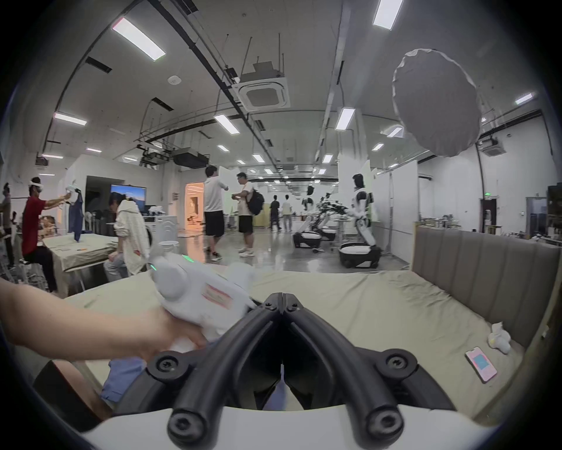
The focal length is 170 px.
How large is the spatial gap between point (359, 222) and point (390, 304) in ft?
7.099

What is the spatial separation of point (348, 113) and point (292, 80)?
2.479 meters

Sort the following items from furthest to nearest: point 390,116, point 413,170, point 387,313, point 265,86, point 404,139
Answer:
point 404,139 > point 390,116 > point 265,86 > point 413,170 > point 387,313

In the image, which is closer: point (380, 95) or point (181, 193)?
point (380, 95)

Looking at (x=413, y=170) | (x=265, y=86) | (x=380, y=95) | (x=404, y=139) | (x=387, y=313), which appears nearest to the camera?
(x=387, y=313)

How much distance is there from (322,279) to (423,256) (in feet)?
2.472

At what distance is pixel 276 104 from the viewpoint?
3.057m

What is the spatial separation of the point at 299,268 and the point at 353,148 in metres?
5.505

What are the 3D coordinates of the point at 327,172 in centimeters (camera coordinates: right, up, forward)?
(257.3, 289.2, 870.7)

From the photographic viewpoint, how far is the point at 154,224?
224.0 centimetres

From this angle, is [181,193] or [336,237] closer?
[336,237]

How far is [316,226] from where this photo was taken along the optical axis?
18.009ft

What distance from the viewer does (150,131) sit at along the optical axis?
18.566 ft

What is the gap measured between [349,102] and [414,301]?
716.0 centimetres

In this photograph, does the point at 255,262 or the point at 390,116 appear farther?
the point at 390,116

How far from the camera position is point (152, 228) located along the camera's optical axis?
2.249 metres

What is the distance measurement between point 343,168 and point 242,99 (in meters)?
4.603

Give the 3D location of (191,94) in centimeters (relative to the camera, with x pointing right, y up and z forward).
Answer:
(-326.0, 475.8, 424.2)

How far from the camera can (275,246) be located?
449.4 cm

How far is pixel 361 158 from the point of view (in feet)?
18.874

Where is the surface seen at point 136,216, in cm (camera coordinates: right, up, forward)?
(-136.0, 8.2, 118.8)

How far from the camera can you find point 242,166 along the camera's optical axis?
904.3 cm

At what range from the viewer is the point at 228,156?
889.0 cm
